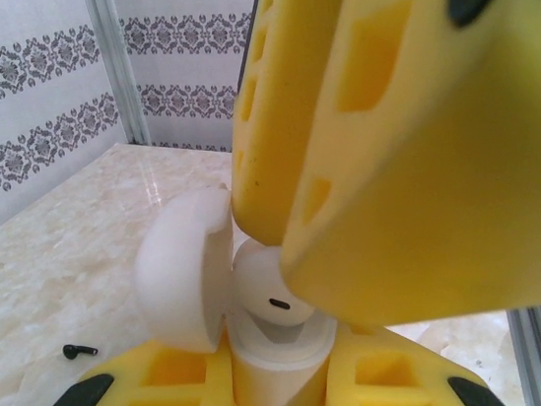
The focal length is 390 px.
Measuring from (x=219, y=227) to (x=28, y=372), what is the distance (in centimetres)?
42.1

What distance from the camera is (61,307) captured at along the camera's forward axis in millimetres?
452

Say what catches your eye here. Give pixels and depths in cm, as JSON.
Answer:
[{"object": "white charging case", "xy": [274, 358], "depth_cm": 6.6}]

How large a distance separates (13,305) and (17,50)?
0.411 meters

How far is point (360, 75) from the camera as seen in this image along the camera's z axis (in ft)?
0.134

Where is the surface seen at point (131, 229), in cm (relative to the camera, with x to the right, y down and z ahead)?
(-20.3, 3.8, 57.1)

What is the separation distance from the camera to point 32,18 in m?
0.632

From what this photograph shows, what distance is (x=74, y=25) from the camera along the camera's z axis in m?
0.708

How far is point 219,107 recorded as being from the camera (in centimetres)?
79.5

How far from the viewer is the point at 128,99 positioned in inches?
32.88

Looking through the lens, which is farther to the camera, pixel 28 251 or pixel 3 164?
pixel 3 164

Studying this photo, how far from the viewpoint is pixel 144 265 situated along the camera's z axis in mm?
65

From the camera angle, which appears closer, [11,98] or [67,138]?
[11,98]

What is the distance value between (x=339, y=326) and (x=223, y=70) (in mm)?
733

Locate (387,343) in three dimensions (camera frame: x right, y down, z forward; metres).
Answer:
(0.022, 0.026, 0.073)

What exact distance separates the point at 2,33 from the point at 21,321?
44.3 cm

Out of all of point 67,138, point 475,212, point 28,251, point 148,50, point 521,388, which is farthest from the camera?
point 148,50

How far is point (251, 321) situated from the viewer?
0.070 m
